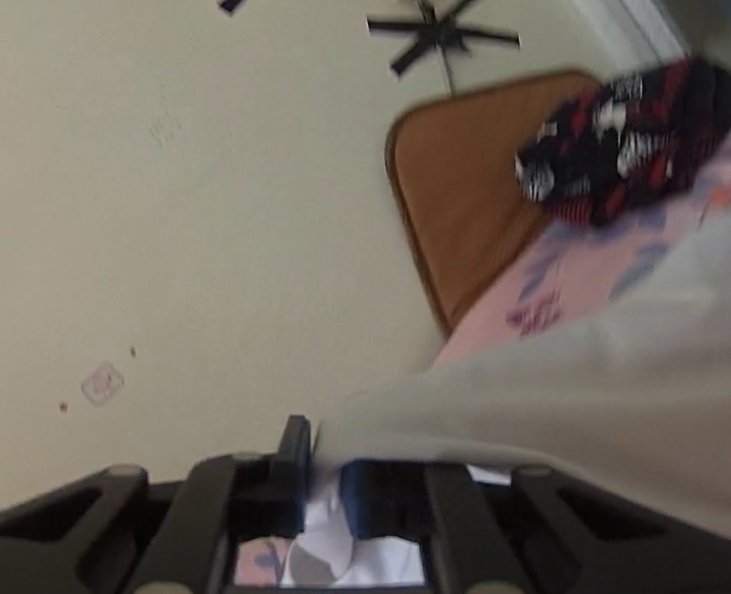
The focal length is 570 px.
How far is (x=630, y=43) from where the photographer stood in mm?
710

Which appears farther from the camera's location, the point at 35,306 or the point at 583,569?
the point at 35,306

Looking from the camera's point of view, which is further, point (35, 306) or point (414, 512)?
point (35, 306)

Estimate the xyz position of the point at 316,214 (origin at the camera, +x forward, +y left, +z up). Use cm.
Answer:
(53.1, 4.6, 7.8)

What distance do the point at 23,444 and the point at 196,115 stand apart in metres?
0.33

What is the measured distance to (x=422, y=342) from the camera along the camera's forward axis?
21.39 inches

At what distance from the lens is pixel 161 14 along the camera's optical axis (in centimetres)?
46.7

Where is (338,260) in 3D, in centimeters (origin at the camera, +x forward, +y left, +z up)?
(54.0, 2.6, 3.6)

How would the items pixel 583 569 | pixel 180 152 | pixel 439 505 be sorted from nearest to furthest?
pixel 583 569
pixel 439 505
pixel 180 152

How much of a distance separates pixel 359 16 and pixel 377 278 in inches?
11.42

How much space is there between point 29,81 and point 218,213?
0.719ft

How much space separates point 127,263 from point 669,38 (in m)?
0.77

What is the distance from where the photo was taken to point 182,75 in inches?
18.72

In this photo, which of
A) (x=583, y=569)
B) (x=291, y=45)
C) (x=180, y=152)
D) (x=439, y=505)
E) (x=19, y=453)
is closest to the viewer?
(x=583, y=569)

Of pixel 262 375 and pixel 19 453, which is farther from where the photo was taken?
pixel 262 375

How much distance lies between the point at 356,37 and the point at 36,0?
13.19 inches

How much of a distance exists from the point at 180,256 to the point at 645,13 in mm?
712

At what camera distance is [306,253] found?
525mm

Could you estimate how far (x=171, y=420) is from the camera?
0.46 meters

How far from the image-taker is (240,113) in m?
0.50

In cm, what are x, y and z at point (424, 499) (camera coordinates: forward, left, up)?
(9.3, -1.1, -3.5)

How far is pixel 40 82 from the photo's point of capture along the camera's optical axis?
1.356 feet

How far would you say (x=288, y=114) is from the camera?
0.52 meters
